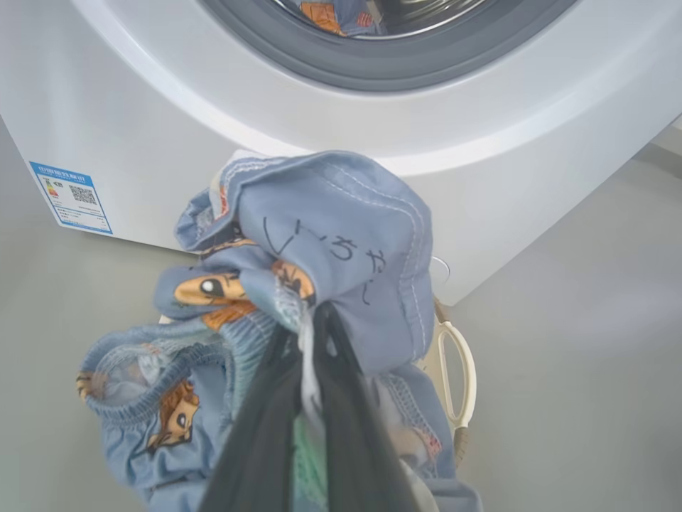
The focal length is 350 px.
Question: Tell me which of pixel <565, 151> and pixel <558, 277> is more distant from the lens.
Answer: Pixel <558, 277>

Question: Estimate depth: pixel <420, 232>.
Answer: Approx. 0.119 m

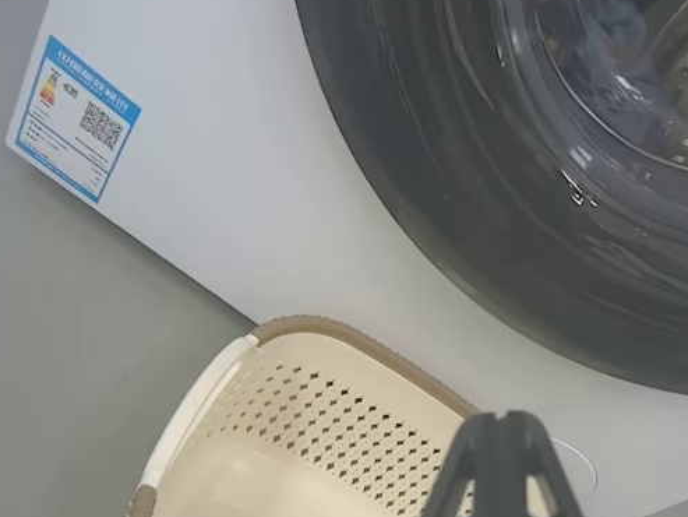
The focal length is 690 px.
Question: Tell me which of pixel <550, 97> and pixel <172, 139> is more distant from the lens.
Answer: Pixel <172, 139>

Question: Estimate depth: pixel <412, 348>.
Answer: Approx. 0.508 m

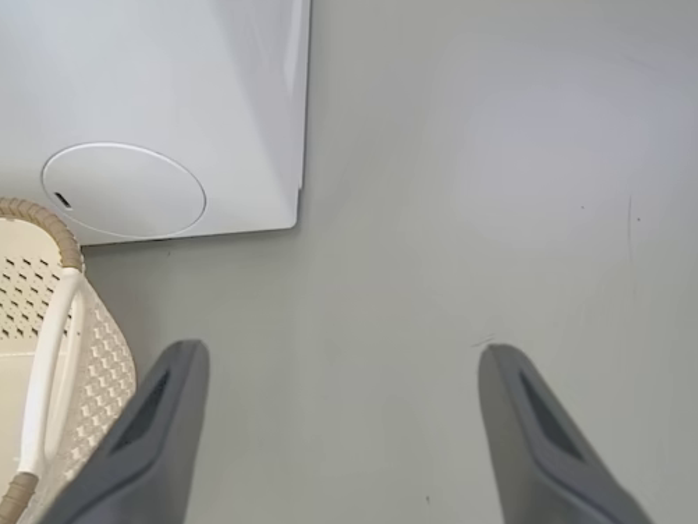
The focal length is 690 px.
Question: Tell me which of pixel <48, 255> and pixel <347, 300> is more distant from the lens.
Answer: Pixel <347, 300>

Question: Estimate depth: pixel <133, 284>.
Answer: Approx. 0.481 m

